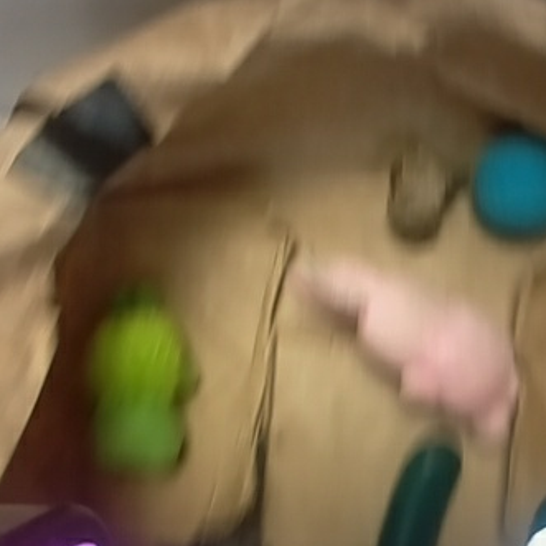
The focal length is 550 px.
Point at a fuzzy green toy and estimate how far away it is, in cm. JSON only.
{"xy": [137, 386], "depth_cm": 21.7}
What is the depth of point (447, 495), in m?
0.222
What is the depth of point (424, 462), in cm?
21.8
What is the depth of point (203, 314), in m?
0.246
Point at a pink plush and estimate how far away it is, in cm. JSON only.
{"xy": [421, 348], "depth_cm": 20.4}
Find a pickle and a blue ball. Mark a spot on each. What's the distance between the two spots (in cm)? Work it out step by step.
Pickle: at (414, 525), depth ≈ 21.6 cm
Blue ball: at (522, 188), depth ≈ 21.6 cm
Gap across the image ≈ 14.2 cm
Depth gap = 21.6 - 21.6 = 0.0 cm
Distance = √(gap across the image² + depth gap²) = √(14.2² + 0.0²) = 14.2 cm
